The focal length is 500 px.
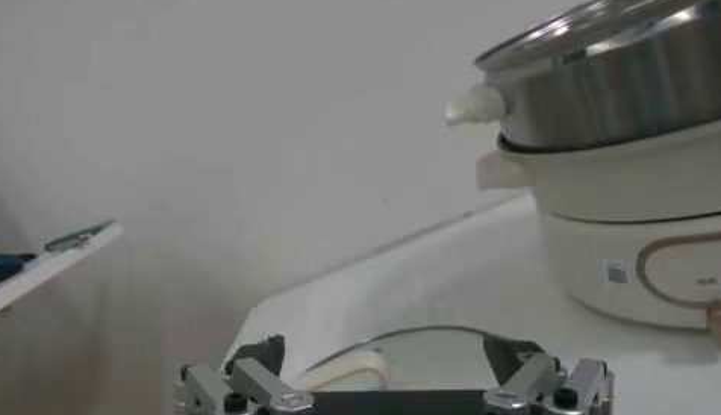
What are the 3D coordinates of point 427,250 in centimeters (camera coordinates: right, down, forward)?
(9.3, 6.1, 69.6)

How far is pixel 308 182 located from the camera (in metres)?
0.76

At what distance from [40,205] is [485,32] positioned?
2.432 feet

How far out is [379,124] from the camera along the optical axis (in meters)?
0.73

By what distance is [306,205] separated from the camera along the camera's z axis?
77.3 cm

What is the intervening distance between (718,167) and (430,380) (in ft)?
0.83

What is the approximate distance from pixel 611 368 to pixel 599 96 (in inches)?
7.17

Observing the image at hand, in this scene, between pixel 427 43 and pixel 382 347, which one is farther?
pixel 427 43

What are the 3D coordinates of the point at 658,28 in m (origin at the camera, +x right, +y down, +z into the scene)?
(0.157, -0.094, 0.268)

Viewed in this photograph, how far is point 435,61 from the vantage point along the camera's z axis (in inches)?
27.46

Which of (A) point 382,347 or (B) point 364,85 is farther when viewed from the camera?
(B) point 364,85

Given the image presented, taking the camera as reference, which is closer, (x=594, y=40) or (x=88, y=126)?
(x=594, y=40)

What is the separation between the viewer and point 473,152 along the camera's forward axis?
0.73 meters

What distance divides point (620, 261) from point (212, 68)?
1.959ft

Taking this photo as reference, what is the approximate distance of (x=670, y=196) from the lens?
11.86 inches

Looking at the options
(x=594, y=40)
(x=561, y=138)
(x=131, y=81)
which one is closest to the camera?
(x=594, y=40)

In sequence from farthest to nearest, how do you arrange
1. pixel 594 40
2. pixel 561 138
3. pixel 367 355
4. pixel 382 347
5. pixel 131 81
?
pixel 131 81
pixel 382 347
pixel 367 355
pixel 561 138
pixel 594 40

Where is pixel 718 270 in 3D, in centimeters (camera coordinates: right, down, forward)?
(21.5, 3.8, 29.8)

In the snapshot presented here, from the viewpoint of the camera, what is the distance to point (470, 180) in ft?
2.43

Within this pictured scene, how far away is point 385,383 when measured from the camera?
0.36m

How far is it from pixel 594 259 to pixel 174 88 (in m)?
0.62

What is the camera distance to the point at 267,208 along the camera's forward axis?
780 mm

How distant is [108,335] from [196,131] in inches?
16.26
